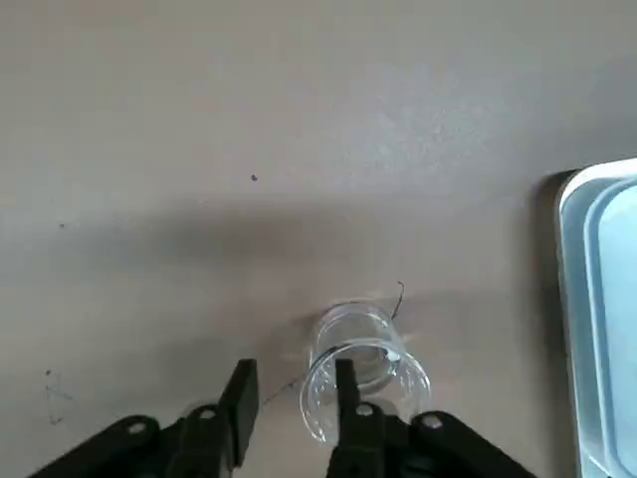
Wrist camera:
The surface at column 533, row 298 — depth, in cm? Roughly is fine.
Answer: It's 20 cm away.
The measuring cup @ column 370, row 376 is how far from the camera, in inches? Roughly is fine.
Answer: The depth is 8 in.
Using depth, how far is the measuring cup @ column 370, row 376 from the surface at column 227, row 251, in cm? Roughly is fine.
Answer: That's roughly 10 cm.
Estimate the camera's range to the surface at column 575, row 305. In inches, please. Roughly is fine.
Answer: Around 7 in.
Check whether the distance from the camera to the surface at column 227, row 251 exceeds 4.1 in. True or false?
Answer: True.
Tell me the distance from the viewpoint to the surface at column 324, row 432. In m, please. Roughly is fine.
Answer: I'd say 0.20 m.
